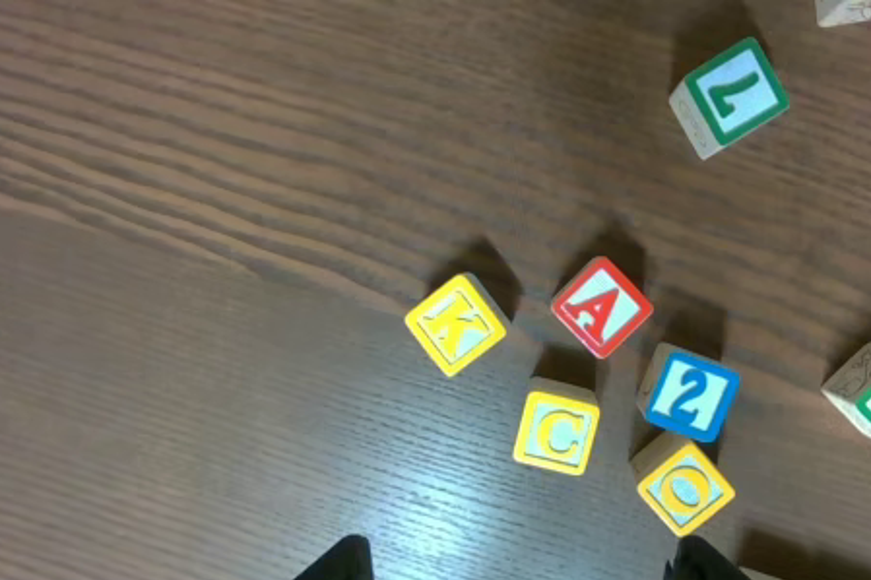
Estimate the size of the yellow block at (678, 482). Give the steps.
Physical span: about 3.6 cm
Edges: (649, 447), (707, 517)
Apparent span = sqrt((707 - 649)^2 + (517 - 447)^2) = 91 px
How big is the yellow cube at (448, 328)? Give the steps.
Physical span: about 3.3 cm
Edges: (423, 348), (490, 298)
Apparent span = sqrt((490 - 423)^2 + (348 - 298)^2) = 84 px
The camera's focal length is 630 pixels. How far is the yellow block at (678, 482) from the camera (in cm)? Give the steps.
Distance from the camera = focal length * physical span / apparent span = 630 * 3.6 / 91 = 24.9 cm
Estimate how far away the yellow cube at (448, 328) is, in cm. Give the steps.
Distance from the camera = focal length * physical span / apparent span = 630 * 3.3 / 84 = 24.8 cm
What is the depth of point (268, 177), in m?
0.27
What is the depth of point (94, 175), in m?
0.28
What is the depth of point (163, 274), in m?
0.28
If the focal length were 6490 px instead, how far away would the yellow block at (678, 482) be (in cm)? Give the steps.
Distance from the camera = focal length * physical span / apparent span = 6490 * 3.6 / 91 = 256.7 cm
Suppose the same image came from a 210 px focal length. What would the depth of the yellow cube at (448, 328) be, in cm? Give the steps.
Distance from the camera = focal length * physical span / apparent span = 210 * 3.3 / 84 = 8.2 cm
